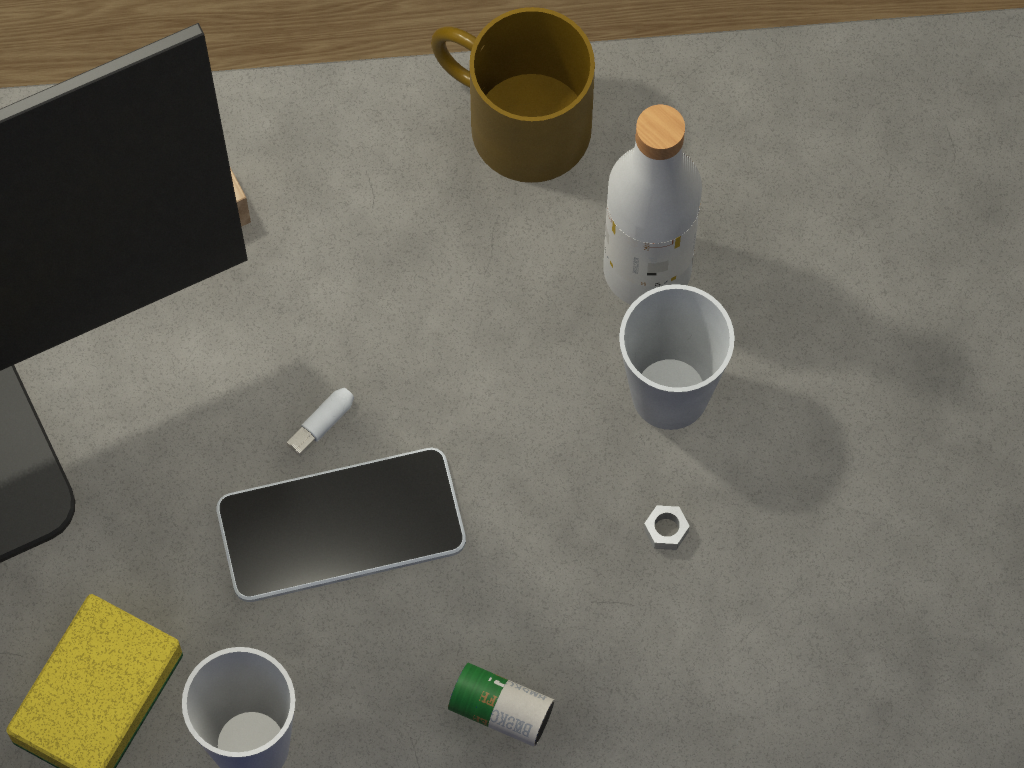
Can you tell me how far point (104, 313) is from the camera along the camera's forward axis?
222.5 centimetres

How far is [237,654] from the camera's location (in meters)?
2.168

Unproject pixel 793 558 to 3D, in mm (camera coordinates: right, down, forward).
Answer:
(185, 115, 2300)

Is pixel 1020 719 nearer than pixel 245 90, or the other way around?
pixel 1020 719

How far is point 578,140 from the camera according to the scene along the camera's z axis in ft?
7.746

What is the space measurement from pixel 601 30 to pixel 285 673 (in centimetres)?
142.5

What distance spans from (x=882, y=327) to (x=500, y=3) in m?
1.197

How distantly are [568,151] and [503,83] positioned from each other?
0.274 feet

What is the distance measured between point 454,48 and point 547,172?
1.096 m

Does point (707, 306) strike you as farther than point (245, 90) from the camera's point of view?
No

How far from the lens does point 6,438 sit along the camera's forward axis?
231.9cm

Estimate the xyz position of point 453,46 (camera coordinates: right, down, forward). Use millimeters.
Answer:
(-58, -333, 3457)

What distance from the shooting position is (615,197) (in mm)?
2232

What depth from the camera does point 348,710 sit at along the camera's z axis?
2.265 metres

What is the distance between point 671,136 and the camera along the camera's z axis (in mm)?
2151

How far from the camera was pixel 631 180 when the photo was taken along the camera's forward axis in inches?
86.95
